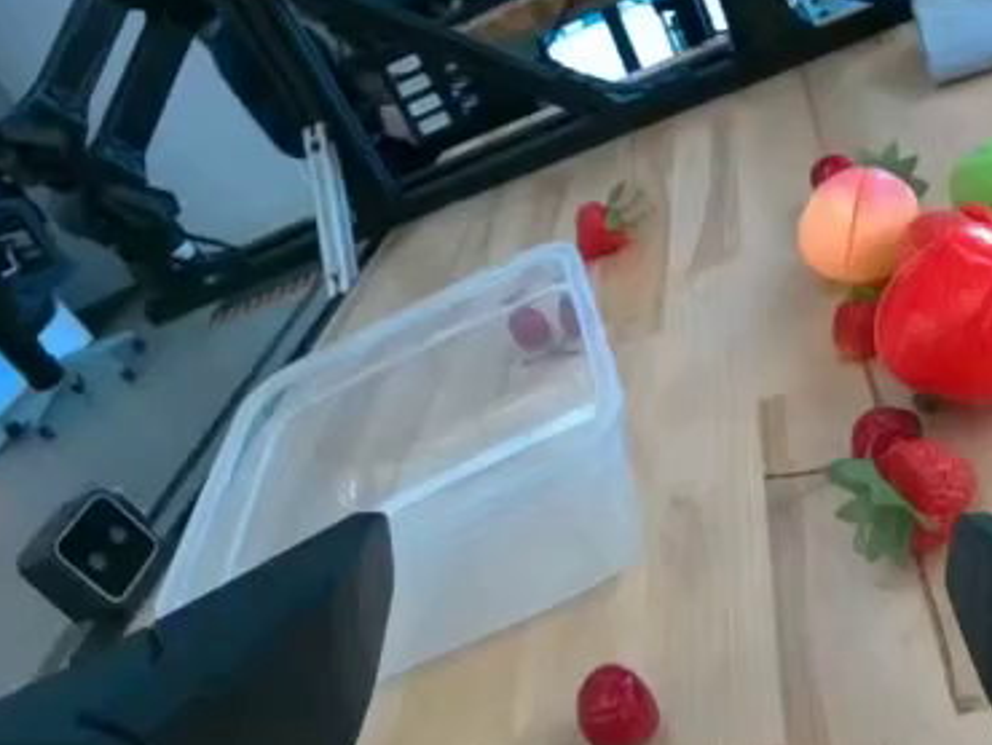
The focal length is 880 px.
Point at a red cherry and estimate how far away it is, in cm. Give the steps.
Pixel: (612, 700)
Endpoints: (577, 708), (658, 708)
Apparent size = 658 - 577 = 81 px
True size ≈ 2.2 cm
Distance = focal length * true size / apparent size = 880 * 2.2 / 81 = 23.9 cm
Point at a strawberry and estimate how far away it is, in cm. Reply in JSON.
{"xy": [928, 472], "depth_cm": 25.0}
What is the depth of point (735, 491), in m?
0.32
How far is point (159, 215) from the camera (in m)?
0.77
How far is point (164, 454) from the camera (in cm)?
61.9
